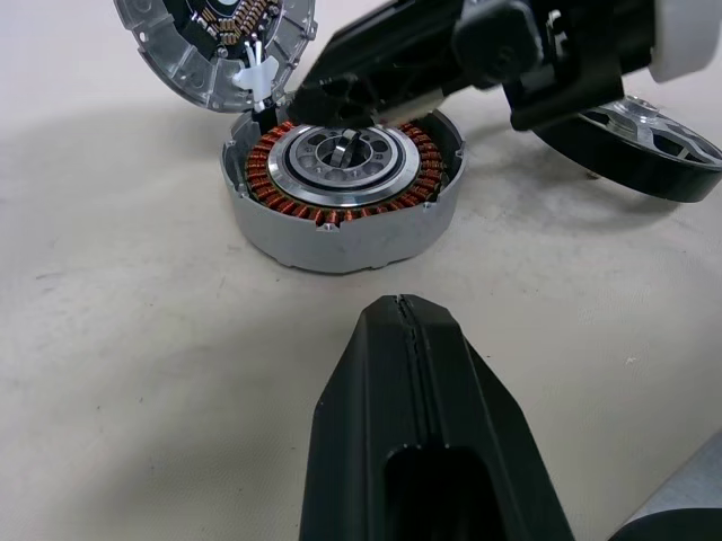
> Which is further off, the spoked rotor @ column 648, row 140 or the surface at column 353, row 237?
It would be the spoked rotor @ column 648, row 140.
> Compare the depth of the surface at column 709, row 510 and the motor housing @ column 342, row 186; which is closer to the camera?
The surface at column 709, row 510 is nearer the lens.
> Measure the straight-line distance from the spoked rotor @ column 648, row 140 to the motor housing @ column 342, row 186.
12.0 centimetres or so.
